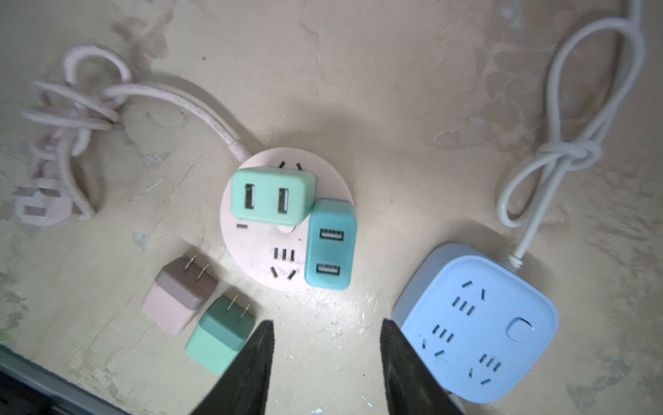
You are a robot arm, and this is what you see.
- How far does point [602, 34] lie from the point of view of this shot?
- 16.2 cm
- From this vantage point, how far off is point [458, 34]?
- 16.9 cm
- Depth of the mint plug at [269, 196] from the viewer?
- 12.1 cm
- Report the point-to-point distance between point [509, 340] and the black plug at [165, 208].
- no black plug visible
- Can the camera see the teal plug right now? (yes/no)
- yes
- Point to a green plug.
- [220, 332]
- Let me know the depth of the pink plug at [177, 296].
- 18.8 cm
